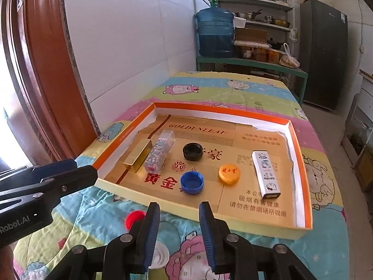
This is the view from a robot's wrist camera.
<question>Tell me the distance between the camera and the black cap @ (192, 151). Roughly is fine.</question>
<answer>~252 millimetres</answer>
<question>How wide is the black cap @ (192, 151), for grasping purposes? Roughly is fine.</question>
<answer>~31 millimetres</answer>
